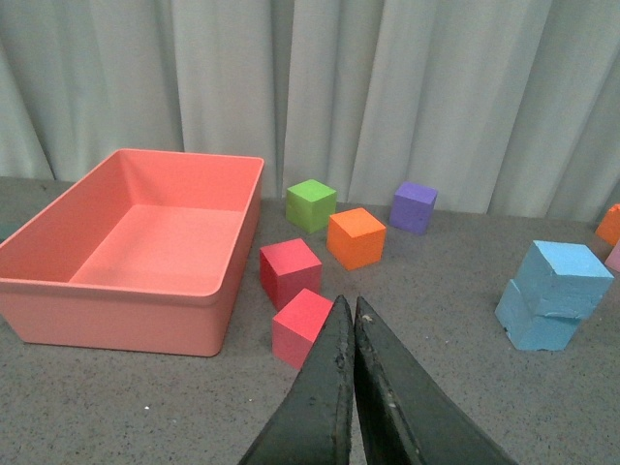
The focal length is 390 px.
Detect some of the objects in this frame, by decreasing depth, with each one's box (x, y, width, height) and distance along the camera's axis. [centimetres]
orange cube: [596, 203, 24, 43], 67.3 cm
purple cube: [389, 181, 49, 53], 63.6 cm
green cube: [286, 179, 50, 54], 61.1 cm
pink cube: [604, 241, 16, 30], 61.0 cm
pink plastic bin: [0, 149, 264, 207], 57.9 cm
orange cube: [326, 207, 61, 63], 53.3 cm
pink cube: [260, 238, 62, 73], 46.5 cm
light blue cube: [495, 280, 86, 71], 43.8 cm
light blue cube: [514, 240, 99, 80], 39.2 cm
pink cube: [272, 289, 61, 80], 38.6 cm

